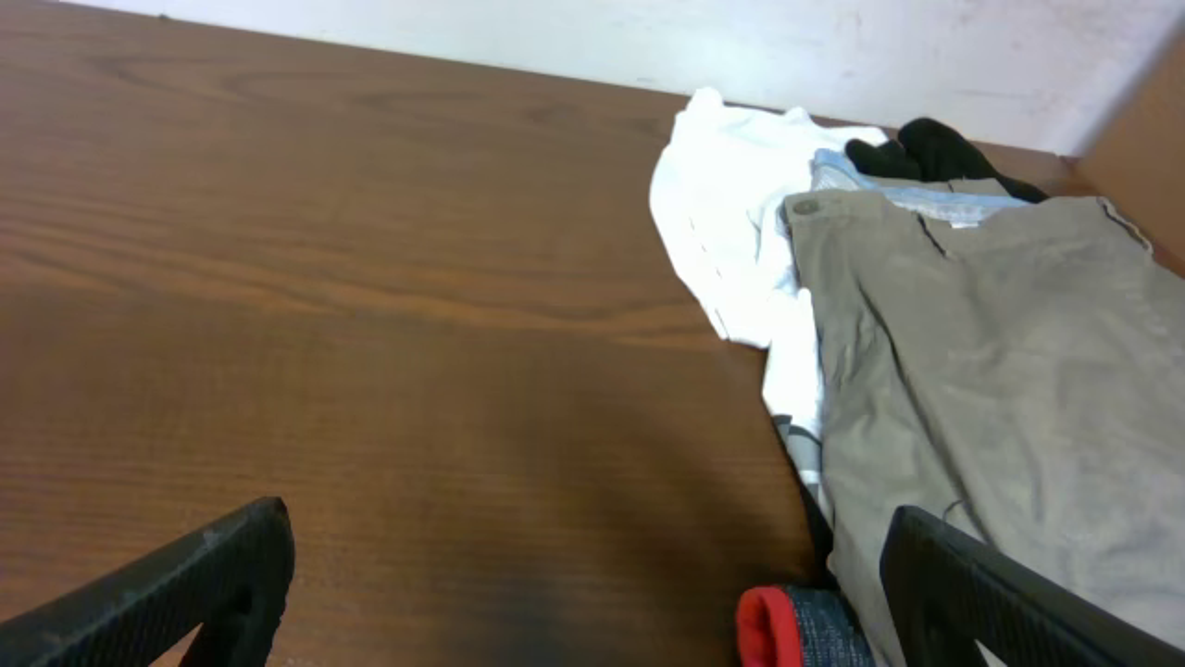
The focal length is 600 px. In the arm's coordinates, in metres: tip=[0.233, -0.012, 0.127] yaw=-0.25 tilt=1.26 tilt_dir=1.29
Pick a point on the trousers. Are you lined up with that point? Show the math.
Trousers: pixel (980, 371)
Spot straight below the gripper: below the image
Error right in the image ≈ 0.192 m
Error up in the image ≈ 0.146 m
Image right, in the arm's axes = (cos(yaw), sin(yaw)) = (cos(-0.25), sin(-0.25)) = (0.969, -0.247)
Image up, in the arm's axes = (-sin(yaw), cos(yaw)) = (0.247, 0.969)
Move = error right × image right + error up × image up = 0.192 × (0.969, -0.247) + 0.146 × (0.247, 0.969) = (0.222, 0.094) m
New position = tip + move = (0.233, -0.012) + (0.222, 0.094) = (0.455, 0.082) m
Distance to move = √(0.222² + 0.094²) = 0.241 m
Lined up (within 0.02 m)? 0.241 ≥ 0.02, so no
